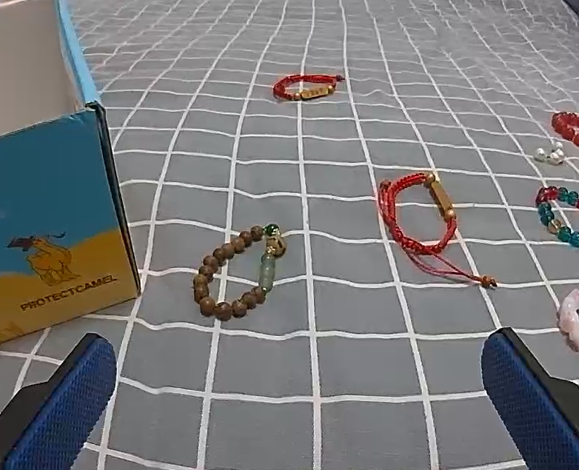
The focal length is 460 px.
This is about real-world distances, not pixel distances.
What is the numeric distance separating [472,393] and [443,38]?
24.13 inches

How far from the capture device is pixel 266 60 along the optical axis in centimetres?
50.5

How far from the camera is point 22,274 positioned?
0.19m

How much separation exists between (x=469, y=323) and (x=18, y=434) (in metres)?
0.21

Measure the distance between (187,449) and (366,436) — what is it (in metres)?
0.08

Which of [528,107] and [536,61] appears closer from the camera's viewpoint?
[528,107]

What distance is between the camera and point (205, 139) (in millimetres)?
350

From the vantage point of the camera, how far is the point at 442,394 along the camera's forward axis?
0.633 feet

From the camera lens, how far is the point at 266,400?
0.20m

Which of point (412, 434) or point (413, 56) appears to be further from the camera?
point (413, 56)

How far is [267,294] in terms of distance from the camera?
244 mm

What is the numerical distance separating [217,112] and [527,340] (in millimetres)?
305

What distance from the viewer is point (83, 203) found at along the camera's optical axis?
185 millimetres

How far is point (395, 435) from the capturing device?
0.18 m

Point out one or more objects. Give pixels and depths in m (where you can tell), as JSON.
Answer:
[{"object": "grey checked bedspread", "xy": [301, 440], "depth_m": 0.181}, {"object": "smaller red cord bracelet", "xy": [306, 88]}, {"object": "brown bead bracelet", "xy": [238, 273]}]

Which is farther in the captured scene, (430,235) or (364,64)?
(364,64)

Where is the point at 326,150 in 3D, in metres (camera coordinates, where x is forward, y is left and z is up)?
(0.345, -0.029, 0.065)

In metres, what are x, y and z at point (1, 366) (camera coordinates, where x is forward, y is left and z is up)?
(0.196, 0.150, -0.070)
